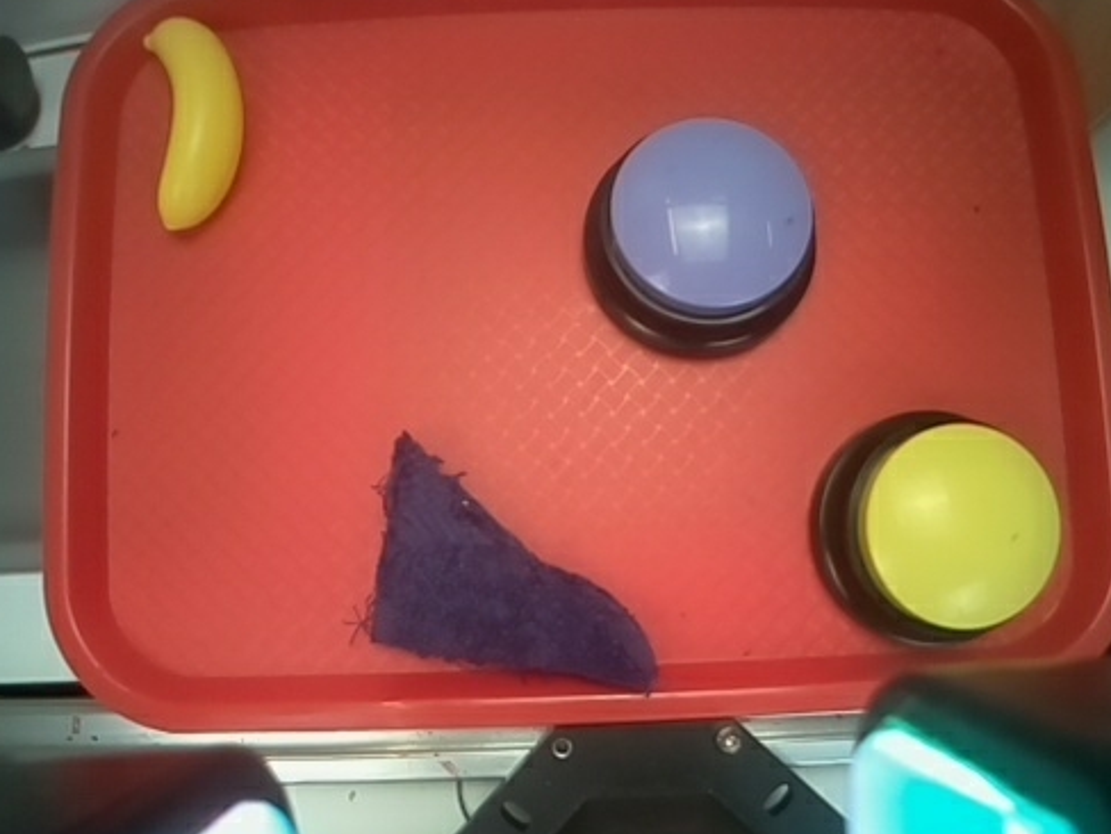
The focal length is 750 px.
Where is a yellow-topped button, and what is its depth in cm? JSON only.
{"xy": [959, 529], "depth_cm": 24.8}
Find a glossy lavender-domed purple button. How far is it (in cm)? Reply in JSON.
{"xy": [711, 222], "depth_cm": 26.1}
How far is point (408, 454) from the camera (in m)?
0.28
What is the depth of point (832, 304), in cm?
28.9
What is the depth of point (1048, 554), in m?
0.25
